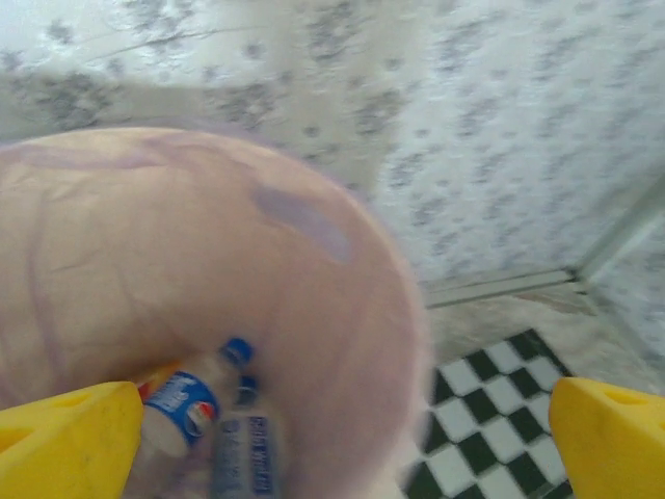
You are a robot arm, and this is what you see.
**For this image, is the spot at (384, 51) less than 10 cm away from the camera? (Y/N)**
N

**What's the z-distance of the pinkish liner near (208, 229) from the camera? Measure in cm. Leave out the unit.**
32.1

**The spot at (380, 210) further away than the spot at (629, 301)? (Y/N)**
N

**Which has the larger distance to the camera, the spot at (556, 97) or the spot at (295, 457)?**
spot at (556, 97)

